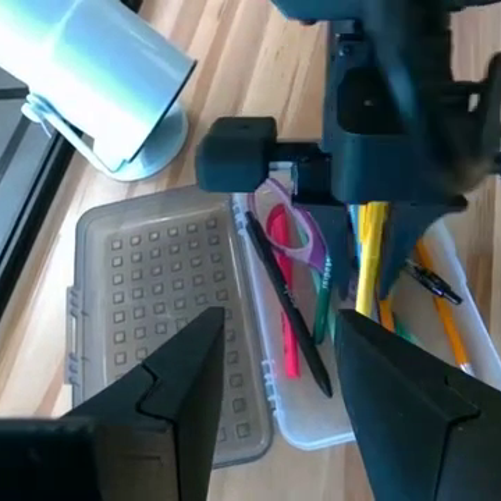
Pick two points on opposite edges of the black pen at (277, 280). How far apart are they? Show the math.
Physical size ≈ 15.4 cm
Edges: (247, 212), (330, 397)
Size in the image = √((330 − 247)² + (397 − 212)²) = 203 px
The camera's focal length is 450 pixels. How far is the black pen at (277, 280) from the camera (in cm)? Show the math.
Distance from the camera = focal length × physical size / size in the image = 450 × 15.4 / 203 = 34.1 cm
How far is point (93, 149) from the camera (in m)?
0.42
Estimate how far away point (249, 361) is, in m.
0.33
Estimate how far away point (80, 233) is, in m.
0.43
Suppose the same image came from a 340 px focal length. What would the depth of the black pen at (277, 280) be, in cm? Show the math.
Distance from the camera = focal length × physical size / size in the image = 340 × 15.4 / 203 = 25.8 cm
